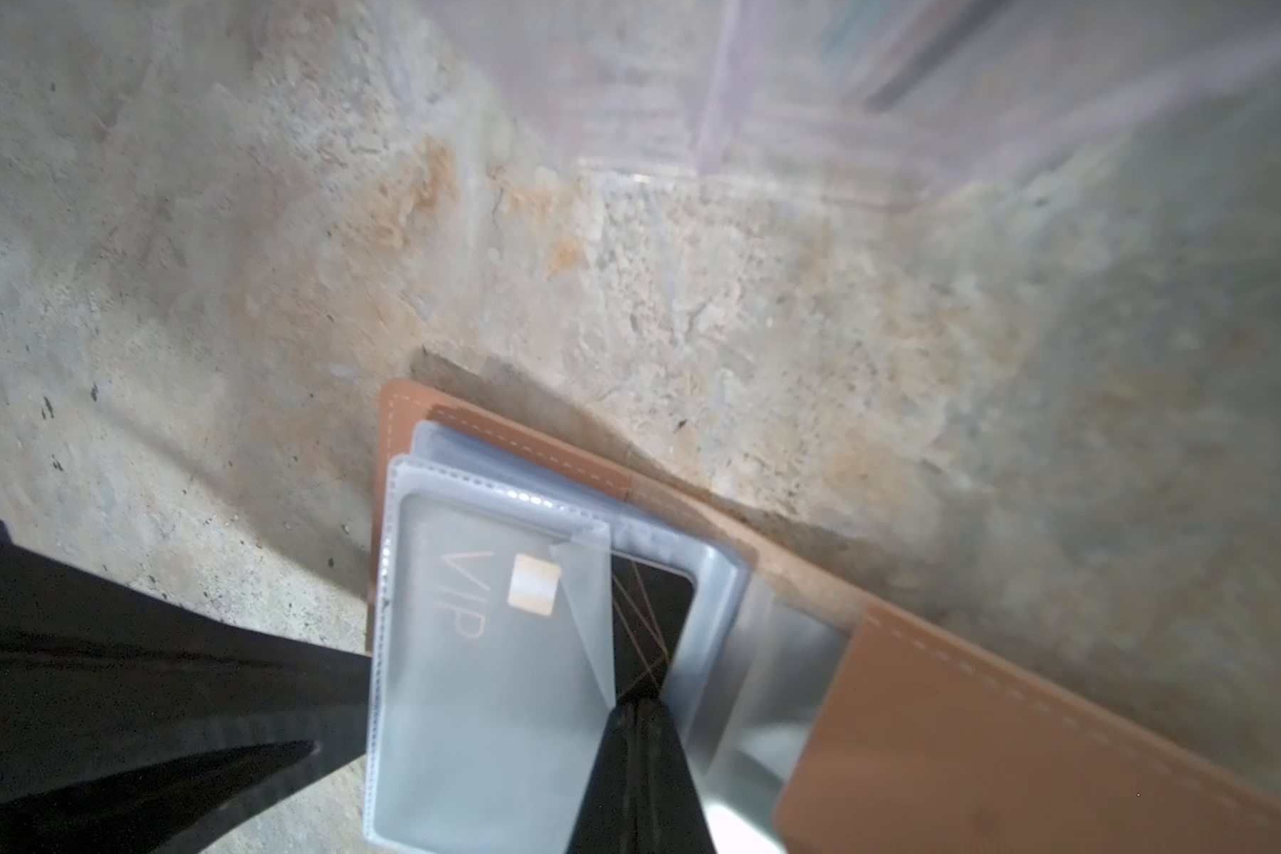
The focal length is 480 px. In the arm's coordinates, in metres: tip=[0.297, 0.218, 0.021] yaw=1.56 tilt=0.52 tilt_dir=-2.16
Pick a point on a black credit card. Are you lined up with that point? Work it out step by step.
Black credit card: at (651, 613)
Going straight down, the gripper lands at: (650, 707)
Error right in the image ≈ 0.002 m
Error up in the image ≈ 0.022 m
Image right, in the arm's axes = (cos(yaw), sin(yaw)) = (cos(1.56), sin(1.56)) = (0.011, 1.000)
Image up, in the arm's axes = (-sin(yaw), cos(yaw)) = (-1.000, 0.011)
Move = error right * image right + error up * image up = 0.002 * (0.011, 1.000) + 0.022 * (-1.000, 0.011) = (-0.022, 0.002) m
New position = tip + move = (0.297, 0.218) + (-0.022, 0.002) = (0.275, 0.220) m
Distance to move = sqrt((-0.022)^2 + 0.002^2) = 0.022 m
Lined up (within 0.02 m)? 0.022 >= 0.02, so no
